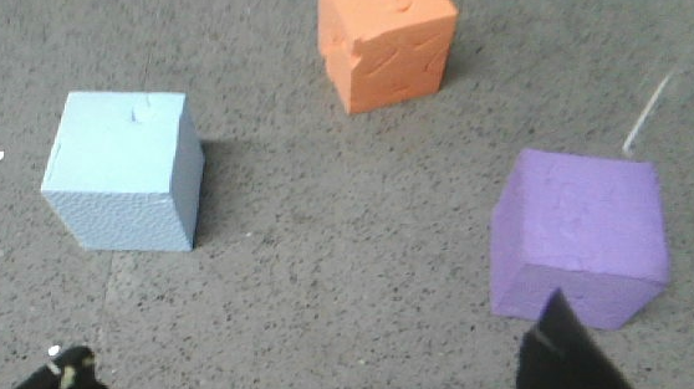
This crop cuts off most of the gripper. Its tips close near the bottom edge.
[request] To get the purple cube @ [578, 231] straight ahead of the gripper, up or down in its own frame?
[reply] down
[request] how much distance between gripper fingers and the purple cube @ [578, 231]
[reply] 0.186 metres
